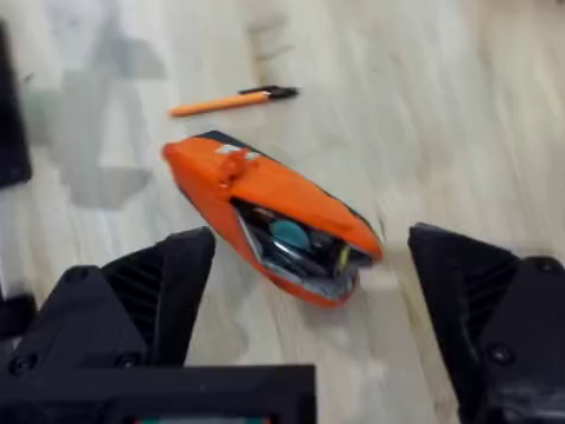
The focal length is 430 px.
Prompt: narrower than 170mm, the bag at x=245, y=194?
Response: yes

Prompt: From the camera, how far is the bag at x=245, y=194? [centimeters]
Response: Looks like 36.5cm.

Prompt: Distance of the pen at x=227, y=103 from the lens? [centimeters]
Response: The camera is 46.3cm from the pen at x=227, y=103.

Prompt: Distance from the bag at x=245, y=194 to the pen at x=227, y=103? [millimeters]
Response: About 145mm, straight-line.

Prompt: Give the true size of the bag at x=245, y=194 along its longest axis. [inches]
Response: Around 8.8in, longest side.

